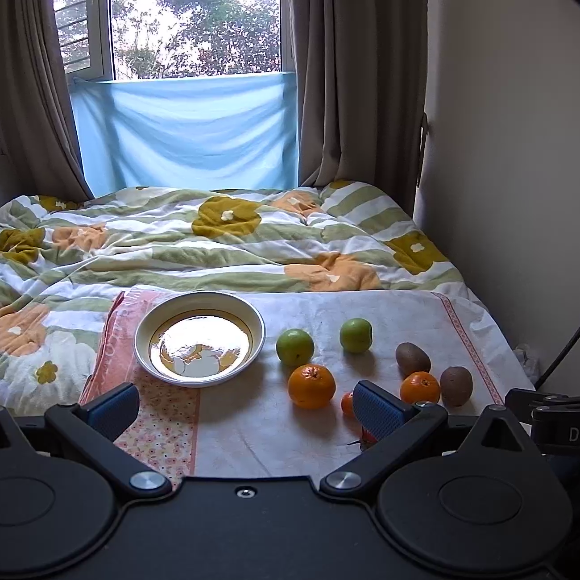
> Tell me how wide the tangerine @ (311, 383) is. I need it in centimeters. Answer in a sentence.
I'd say 6cm.
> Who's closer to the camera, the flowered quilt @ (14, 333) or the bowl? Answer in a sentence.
The bowl sits closer.
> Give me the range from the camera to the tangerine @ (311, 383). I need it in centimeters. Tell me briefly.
Around 40cm.
